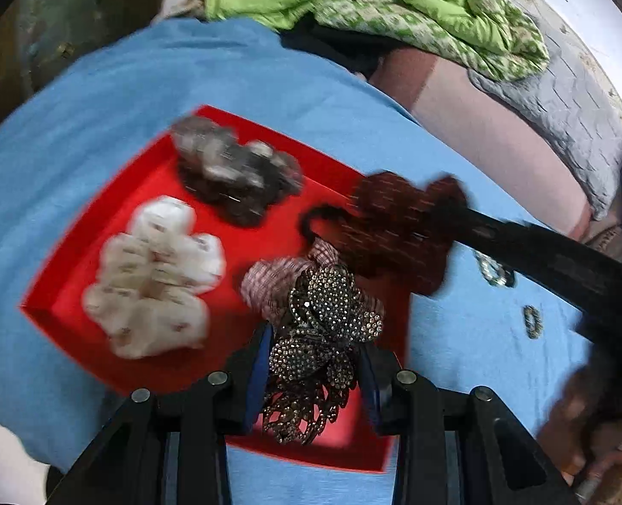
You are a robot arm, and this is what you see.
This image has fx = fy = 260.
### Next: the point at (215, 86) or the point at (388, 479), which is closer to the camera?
the point at (388, 479)

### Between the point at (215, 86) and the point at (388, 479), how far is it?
roughly 46.5 centimetres

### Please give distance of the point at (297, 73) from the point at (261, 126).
roughly 25.7 centimetres

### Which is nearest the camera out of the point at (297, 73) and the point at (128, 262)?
the point at (128, 262)

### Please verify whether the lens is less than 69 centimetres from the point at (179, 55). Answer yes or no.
yes

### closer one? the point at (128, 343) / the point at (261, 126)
the point at (128, 343)

